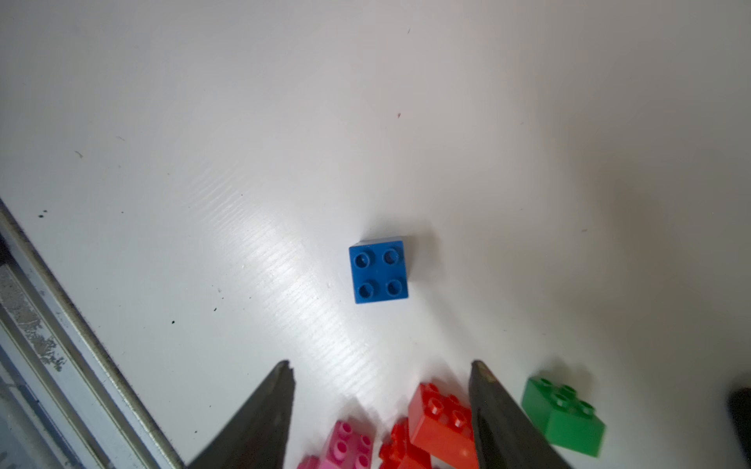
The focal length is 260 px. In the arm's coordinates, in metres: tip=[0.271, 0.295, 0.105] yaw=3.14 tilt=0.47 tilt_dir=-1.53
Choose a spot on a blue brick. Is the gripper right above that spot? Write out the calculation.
Blue brick: pixel (378, 270)
Spot straight below the gripper: (385, 307)
Error right in the picture ≈ -0.004 m
Error up in the picture ≈ 0.030 m
Picture right, in the arm's axes = (cos(yaw), sin(yaw)) = (cos(3.14), sin(3.14)) = (-1.000, 0.002)
Picture up, in the arm's axes = (-sin(yaw), cos(yaw)) = (-0.002, -1.000)
Move = error right × picture right + error up × picture up = -0.004 × (-1.000, 0.002) + 0.030 × (-0.002, -1.000) = (0.004, -0.030) m
Goal = tip + move = (0.271, 0.295) + (0.004, -0.030) = (0.275, 0.265) m
Distance to move = √(0.004² + (-0.030)²) = 0.030 m
Lined up (within 0.02 m)? 0.030 ≥ 0.02, so no
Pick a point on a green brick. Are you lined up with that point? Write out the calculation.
Green brick: pixel (562, 414)
Spot straight below the gripper: (385, 307)
Error right in the picture ≈ 0.104 m
Error up in the picture ≈ -0.050 m
Picture right, in the arm's axes = (cos(yaw), sin(yaw)) = (cos(3.14), sin(3.14)) = (-1.000, 0.002)
Picture up, in the arm's axes = (-sin(yaw), cos(yaw)) = (-0.002, -1.000)
Move = error right × picture right + error up × picture up = 0.104 × (-1.000, 0.002) + (-0.050) × (-0.002, -1.000) = (-0.104, 0.050) m
Goal = tip + move = (0.271, 0.295) + (-0.104, 0.050) = (0.167, 0.345) m
Distance to move = √((-0.104)² + 0.050²) = 0.115 m
Lined up (within 0.02 m)? 0.115 ≥ 0.02, so no
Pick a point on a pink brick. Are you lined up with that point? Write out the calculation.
Pink brick: pixel (345, 446)
Spot straight below the gripper: (385, 307)
Error right in the picture ≈ -0.027 m
Error up in the picture ≈ -0.081 m
Picture right, in the arm's axes = (cos(yaw), sin(yaw)) = (cos(3.14), sin(3.14)) = (-1.000, 0.002)
Picture up, in the arm's axes = (-sin(yaw), cos(yaw)) = (-0.002, -1.000)
Move = error right × picture right + error up × picture up = -0.027 × (-1.000, 0.002) + (-0.081) × (-0.002, -1.000) = (0.027, 0.081) m
Goal = tip + move = (0.271, 0.295) + (0.027, 0.081) = (0.298, 0.376) m
Distance to move = √(0.027² + 0.081²) = 0.085 m
Lined up (within 0.02 m)? 0.085 ≥ 0.02, so no
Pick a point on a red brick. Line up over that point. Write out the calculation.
Red brick: pixel (441, 422)
Spot straight below the gripper: (385, 307)
Error right in the picture ≈ 0.034 m
Error up in the picture ≈ -0.060 m
Picture right, in the arm's axes = (cos(yaw), sin(yaw)) = (cos(3.14), sin(3.14)) = (-1.000, 0.002)
Picture up, in the arm's axes = (-sin(yaw), cos(yaw)) = (-0.002, -1.000)
Move = error right × picture right + error up × picture up = 0.034 × (-1.000, 0.002) + (-0.060) × (-0.002, -1.000) = (-0.034, 0.060) m
Goal = tip + move = (0.271, 0.295) + (-0.034, 0.060) = (0.237, 0.355) m
Distance to move = √((-0.034)² + 0.060²) = 0.069 m
Lined up already (within 0.02 m)? 0.069 ≥ 0.02, so no
